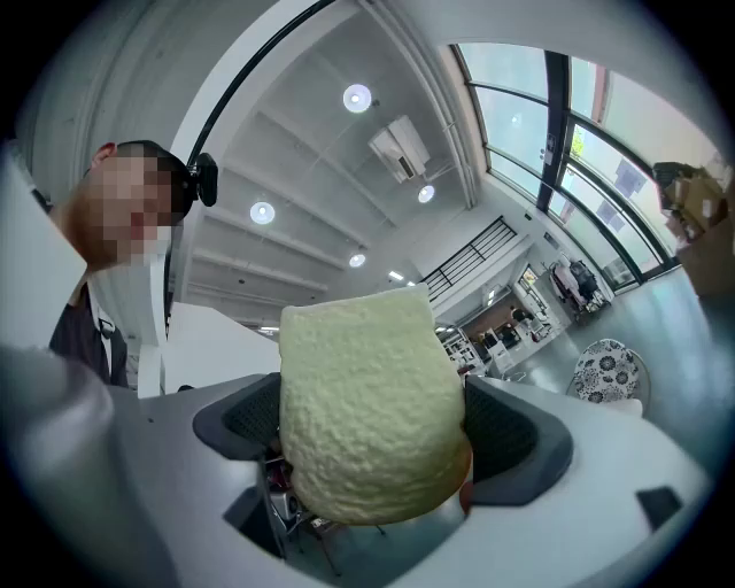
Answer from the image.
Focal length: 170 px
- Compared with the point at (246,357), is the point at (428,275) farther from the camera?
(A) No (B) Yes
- (B) Yes
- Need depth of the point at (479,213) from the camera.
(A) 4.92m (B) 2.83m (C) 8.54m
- (A) 4.92m
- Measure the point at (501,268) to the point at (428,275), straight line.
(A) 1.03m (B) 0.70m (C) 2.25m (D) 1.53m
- (C) 2.25m
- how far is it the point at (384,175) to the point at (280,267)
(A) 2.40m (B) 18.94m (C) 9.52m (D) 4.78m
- (D) 4.78m
